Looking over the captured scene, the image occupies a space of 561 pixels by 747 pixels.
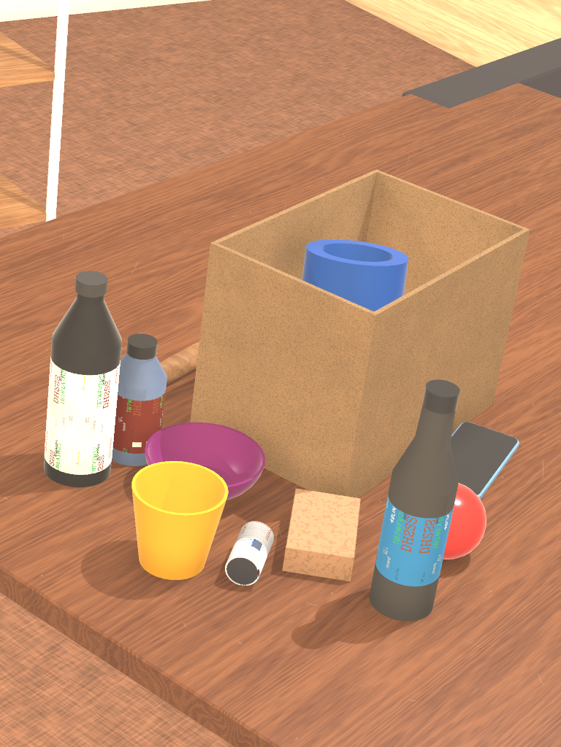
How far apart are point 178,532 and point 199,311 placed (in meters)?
0.553

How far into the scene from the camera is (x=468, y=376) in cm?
185.1

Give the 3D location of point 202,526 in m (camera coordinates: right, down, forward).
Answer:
(-0.070, 0.138, 1.548)

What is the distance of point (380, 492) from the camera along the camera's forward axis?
5.752 feet

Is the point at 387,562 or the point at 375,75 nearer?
the point at 387,562

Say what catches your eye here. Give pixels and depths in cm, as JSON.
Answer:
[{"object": "cup", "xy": [172, 532], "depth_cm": 154.4}]

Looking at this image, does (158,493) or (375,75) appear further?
(375,75)

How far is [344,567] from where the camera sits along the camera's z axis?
63.17 inches

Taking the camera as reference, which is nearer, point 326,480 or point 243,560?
point 243,560

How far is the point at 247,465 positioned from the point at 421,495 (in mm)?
281

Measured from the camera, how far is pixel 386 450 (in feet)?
5.744

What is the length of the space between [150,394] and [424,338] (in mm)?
281

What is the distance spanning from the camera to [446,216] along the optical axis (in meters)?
1.885

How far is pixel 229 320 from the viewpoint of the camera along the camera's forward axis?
172.6cm

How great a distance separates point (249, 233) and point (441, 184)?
794mm

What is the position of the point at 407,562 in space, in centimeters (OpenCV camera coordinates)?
(11.4, 17.0, 153.8)

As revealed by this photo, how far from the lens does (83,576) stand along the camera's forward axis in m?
1.569

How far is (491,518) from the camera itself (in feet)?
5.699
